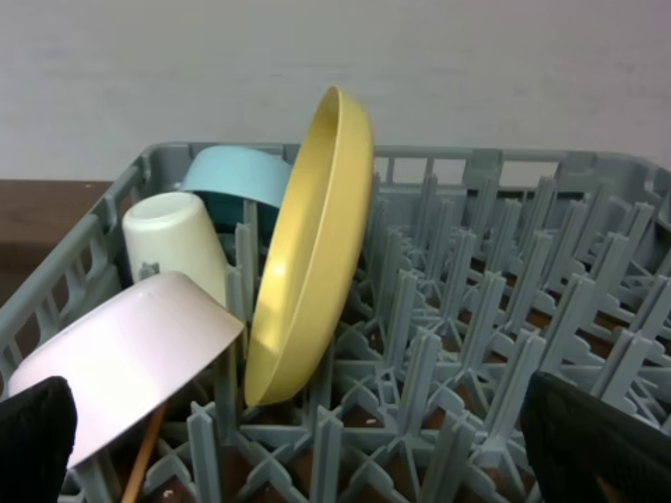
(1) How far is the spot at pixel 502,249 from me, looking through this camera?
Solution: around 40.9 cm
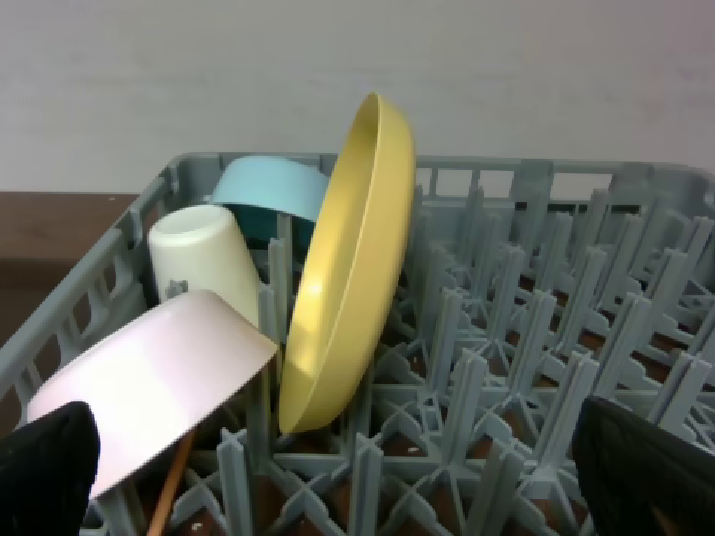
(2) How far is the spot at pixel 553,499 from me, looking through this camera?
Solution: around 26.0 cm
